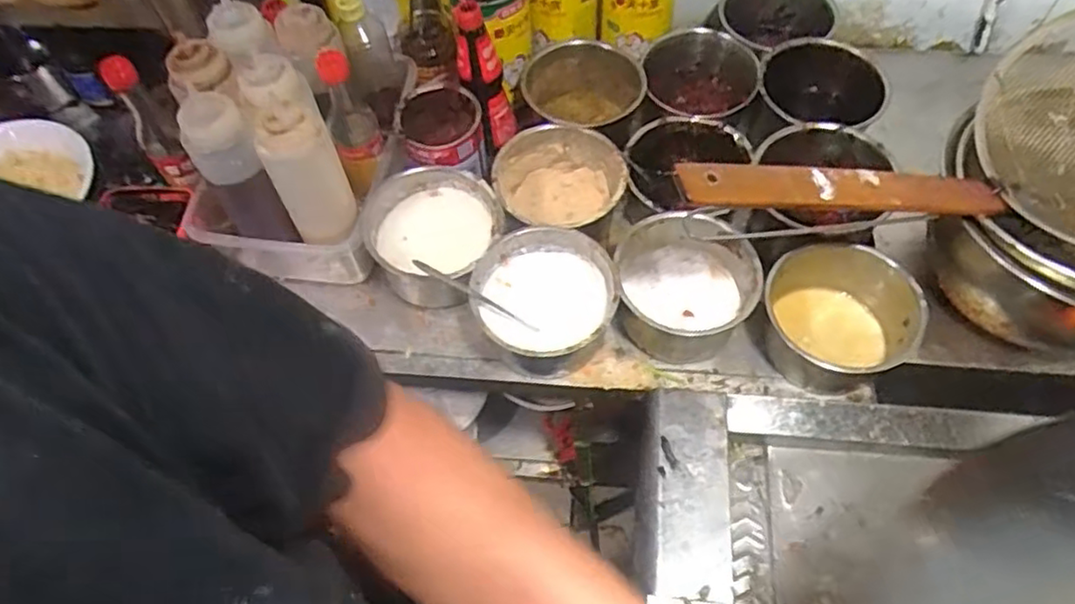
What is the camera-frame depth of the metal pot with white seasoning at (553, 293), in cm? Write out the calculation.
Edge pixels: (469, 301), (619, 301)
Physical size parallel to the image plane ≈ 16.7 cm
Apparent size = 619 − 469 = 150 px
Focal length ≈ 690 px
Distance = focal length × physical size / apparent size = 690 × 16.7 / 150 = 76.8 cm
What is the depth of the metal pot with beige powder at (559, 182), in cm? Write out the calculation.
Edge pixels: (490, 175), (627, 175)
Physical size parallel to the image plane ≈ 17.0 cm
Apparent size = 627 − 490 = 137 px
Distance = focal length × physical size / apparent size = 690 × 17.0 / 137 = 85.6 cm
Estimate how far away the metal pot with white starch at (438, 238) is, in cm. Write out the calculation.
Edge pixels: (360, 228), (505, 228)
Physical size parallel to the image plane ≈ 16.9 cm
Apparent size = 505 − 360 = 145 px
Distance = focal length × physical size / apparent size = 690 × 16.9 / 145 = 80.4 cm
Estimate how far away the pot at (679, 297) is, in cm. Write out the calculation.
Edge pixels: (688, 211), (688, 364)
Physical size parallel to the image plane ≈ 17.0 cm
Apparent size = 364 − 211 = 153 px
Distance = focal length × physical size / apparent size = 690 × 17.0 / 153 = 76.7 cm
